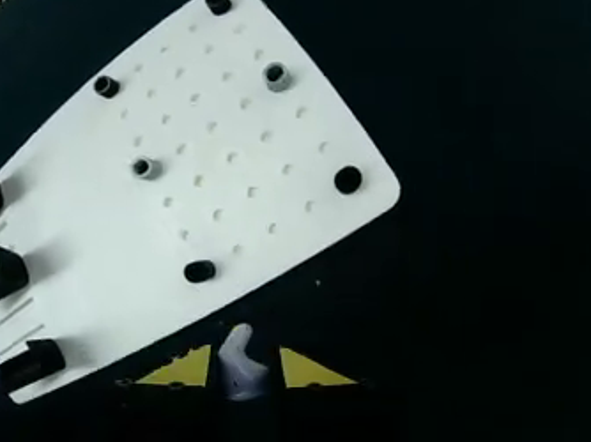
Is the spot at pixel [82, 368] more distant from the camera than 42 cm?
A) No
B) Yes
A)

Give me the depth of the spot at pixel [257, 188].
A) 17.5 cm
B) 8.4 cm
A)

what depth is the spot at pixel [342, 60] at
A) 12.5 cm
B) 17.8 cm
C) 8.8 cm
B)

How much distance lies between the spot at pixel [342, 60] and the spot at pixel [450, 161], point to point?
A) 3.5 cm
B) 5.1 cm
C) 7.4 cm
C)

